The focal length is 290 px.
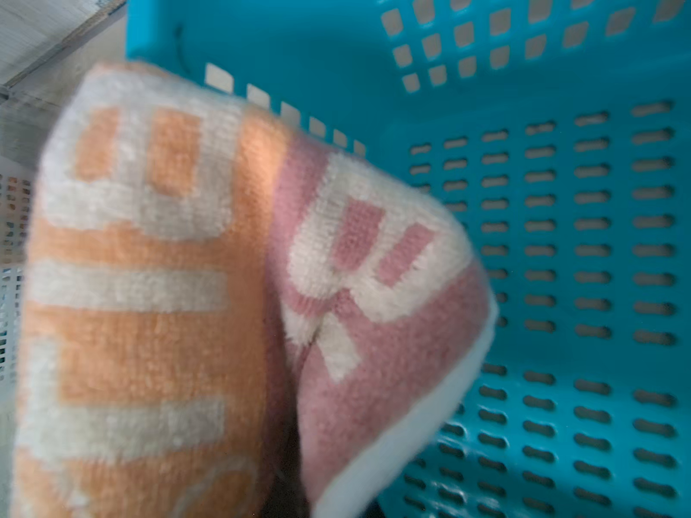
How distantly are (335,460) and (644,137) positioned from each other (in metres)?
0.150

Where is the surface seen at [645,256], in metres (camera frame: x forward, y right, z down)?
(0.117, 0.109, -0.001)

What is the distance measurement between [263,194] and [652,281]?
141 mm

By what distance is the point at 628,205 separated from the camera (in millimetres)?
118

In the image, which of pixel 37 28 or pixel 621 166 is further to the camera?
pixel 37 28

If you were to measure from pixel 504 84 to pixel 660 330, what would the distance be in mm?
103

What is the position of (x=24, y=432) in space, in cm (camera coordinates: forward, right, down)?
(4.6, -5.6, 2.8)

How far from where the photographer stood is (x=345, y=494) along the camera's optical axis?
60 millimetres

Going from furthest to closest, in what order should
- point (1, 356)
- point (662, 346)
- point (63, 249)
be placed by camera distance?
point (1, 356) > point (662, 346) > point (63, 249)

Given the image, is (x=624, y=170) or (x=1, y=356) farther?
(x=1, y=356)

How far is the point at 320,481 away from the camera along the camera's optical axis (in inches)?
2.42

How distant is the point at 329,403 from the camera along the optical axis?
0.064m

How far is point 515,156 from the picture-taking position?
0.438ft

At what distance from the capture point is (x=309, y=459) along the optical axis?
6.3 cm

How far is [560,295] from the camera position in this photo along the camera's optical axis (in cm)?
12.7

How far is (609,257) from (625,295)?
0.014 m

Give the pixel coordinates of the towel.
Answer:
(187, 292)

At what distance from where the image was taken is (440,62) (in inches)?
4.62
